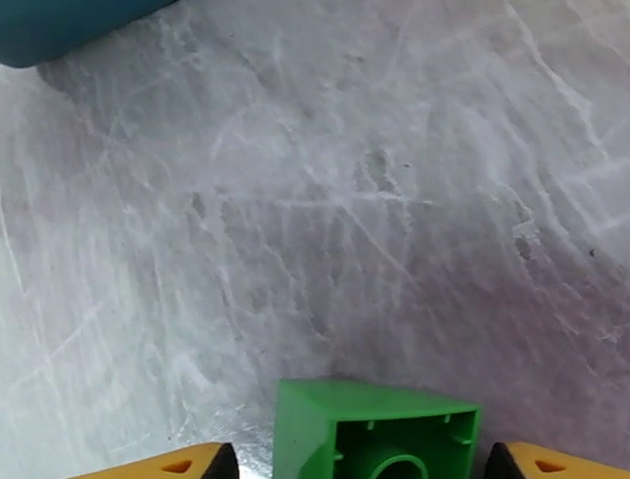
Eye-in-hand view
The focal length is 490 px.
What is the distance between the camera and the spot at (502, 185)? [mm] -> 98 mm
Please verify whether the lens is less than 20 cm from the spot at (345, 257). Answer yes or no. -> Yes
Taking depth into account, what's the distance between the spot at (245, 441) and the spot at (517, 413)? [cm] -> 6.6 cm
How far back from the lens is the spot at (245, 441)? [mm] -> 115 mm
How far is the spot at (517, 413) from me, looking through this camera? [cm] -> 9.1 cm
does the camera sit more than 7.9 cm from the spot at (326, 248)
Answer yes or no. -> Yes
